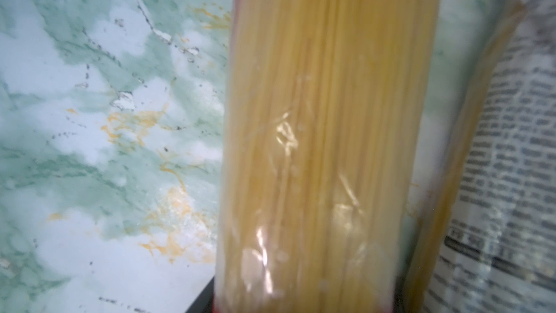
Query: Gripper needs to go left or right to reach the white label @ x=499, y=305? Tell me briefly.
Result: Right for the white label @ x=499, y=305.
